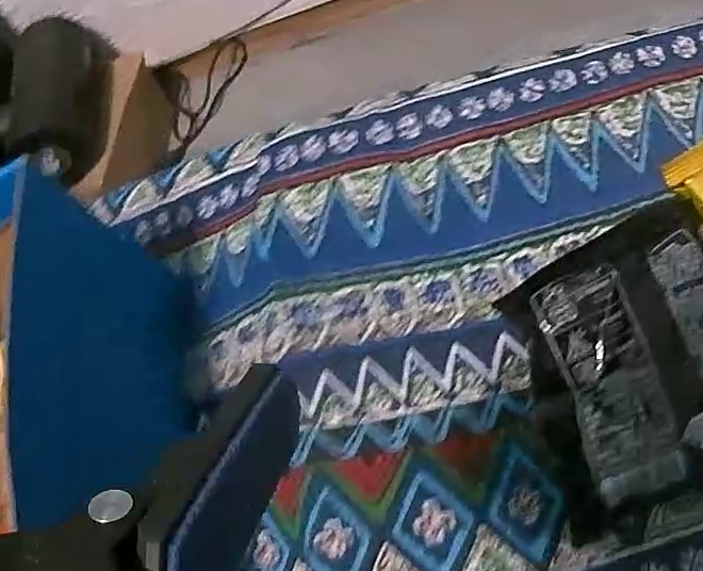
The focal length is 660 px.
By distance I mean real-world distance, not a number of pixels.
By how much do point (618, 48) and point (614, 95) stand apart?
24 millimetres

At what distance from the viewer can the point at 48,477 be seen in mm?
185

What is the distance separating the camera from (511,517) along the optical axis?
0.720 feet

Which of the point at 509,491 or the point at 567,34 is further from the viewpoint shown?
the point at 567,34

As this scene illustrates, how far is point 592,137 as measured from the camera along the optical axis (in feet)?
0.847

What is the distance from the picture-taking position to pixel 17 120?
28.67 inches

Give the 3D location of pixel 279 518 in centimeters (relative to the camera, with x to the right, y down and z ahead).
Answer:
(-3.1, 9.0, 24.3)

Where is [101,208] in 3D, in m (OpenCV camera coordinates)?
(-0.141, -0.038, 0.346)

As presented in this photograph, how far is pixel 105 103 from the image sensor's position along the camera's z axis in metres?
0.827

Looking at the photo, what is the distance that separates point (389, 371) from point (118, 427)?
4.19 inches

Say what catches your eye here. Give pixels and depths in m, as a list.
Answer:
- blue box (90,329): 0.236 m
- black packet (617,361): 0.206 m

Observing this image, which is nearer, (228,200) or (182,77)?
(228,200)

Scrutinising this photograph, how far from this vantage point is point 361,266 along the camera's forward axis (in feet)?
0.886

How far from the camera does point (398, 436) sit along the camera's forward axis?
0.239 metres

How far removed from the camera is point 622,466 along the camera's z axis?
195mm

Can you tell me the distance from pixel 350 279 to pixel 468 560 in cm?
11.9

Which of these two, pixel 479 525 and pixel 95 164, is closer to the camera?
pixel 479 525

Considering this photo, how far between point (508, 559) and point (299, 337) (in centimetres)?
11.5
